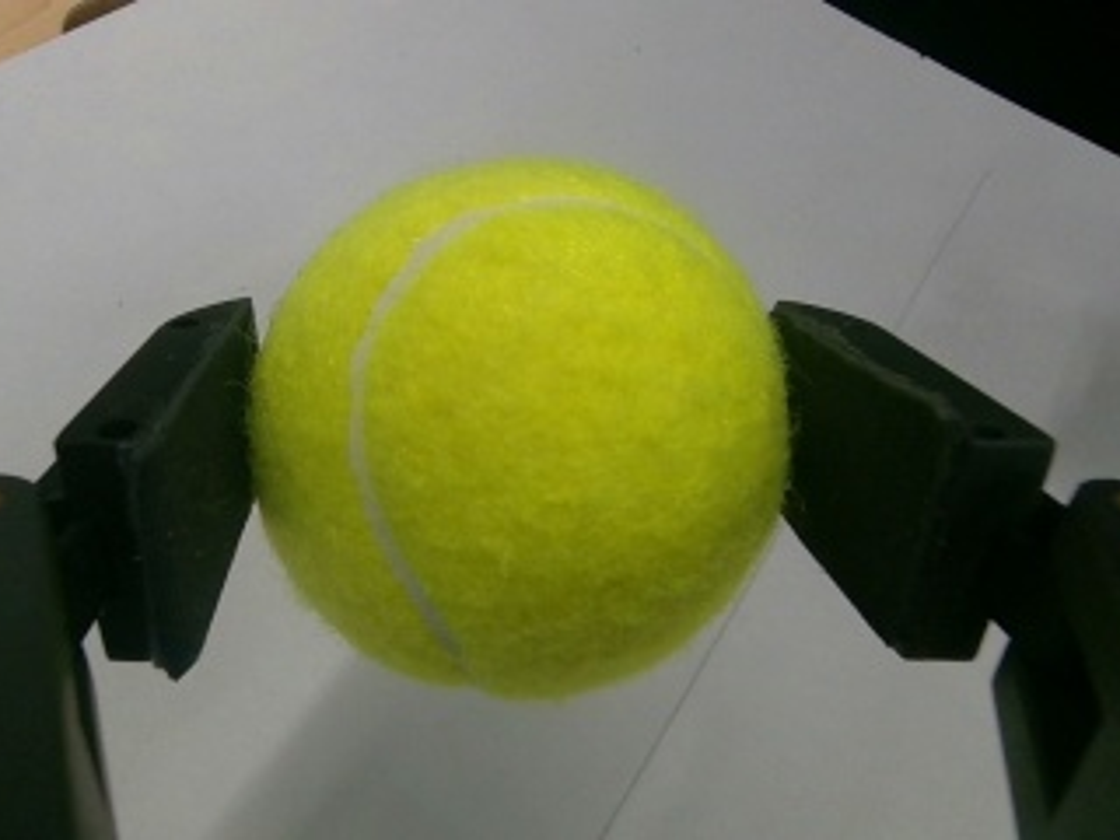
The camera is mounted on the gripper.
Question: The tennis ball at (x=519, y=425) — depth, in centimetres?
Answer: Looks like 8.2 centimetres.

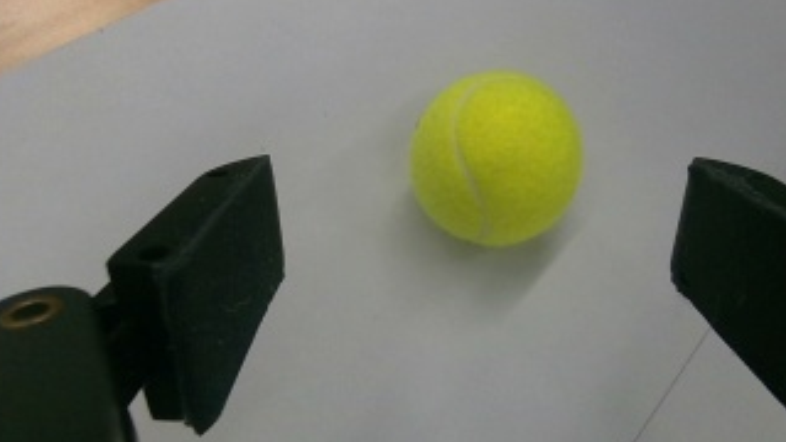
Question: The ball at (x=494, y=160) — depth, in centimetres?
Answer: Looks like 17.8 centimetres.

